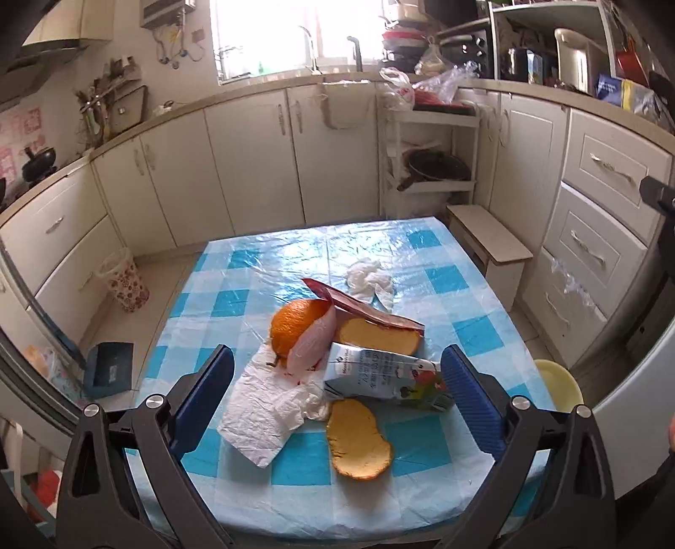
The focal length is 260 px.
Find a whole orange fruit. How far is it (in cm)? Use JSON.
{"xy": [296, 315], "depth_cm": 29.0}
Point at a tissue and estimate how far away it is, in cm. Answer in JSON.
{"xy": [366, 279], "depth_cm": 36.6}
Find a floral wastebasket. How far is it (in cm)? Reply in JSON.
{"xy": [118, 269], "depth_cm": 84.7}
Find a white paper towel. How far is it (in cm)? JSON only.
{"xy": [270, 403], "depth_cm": 23.3}
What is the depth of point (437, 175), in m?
0.947
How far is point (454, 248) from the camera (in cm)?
42.8
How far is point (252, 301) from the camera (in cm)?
36.9
